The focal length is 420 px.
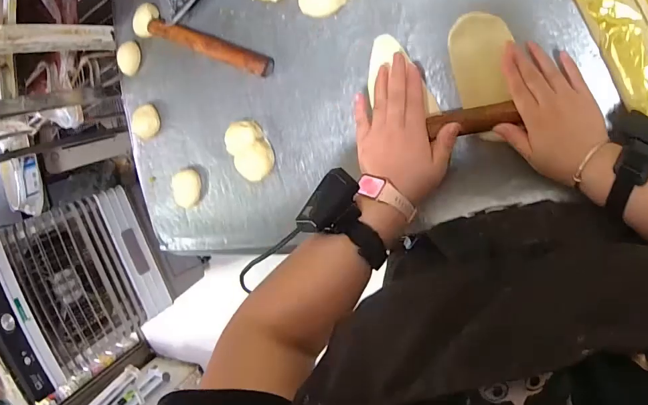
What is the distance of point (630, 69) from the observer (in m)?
0.324

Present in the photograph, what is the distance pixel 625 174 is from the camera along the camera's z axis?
0.298 meters

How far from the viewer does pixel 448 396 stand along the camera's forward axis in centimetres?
16.3

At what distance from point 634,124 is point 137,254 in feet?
5.154

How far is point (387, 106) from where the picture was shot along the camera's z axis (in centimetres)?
43.1

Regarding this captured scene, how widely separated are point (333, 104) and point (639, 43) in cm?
36.5

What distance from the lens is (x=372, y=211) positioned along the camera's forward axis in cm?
41.7

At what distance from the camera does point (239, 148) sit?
55.6 centimetres

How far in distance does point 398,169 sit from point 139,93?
19.18 inches

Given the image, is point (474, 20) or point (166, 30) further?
point (166, 30)

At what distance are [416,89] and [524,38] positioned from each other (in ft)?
0.443

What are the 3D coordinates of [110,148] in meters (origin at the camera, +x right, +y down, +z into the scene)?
(-0.965, -0.214, 1.655)

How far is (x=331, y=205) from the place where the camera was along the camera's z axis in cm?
41.0

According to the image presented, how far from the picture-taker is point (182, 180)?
2.099ft

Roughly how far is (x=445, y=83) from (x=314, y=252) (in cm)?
23.5

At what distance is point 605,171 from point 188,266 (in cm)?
161.6

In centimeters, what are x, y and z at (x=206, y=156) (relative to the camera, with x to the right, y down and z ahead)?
(-18.3, -6.7, 61.6)

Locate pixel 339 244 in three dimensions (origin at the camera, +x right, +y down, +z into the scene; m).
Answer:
(0.014, 0.041, 0.401)

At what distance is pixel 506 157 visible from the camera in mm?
442
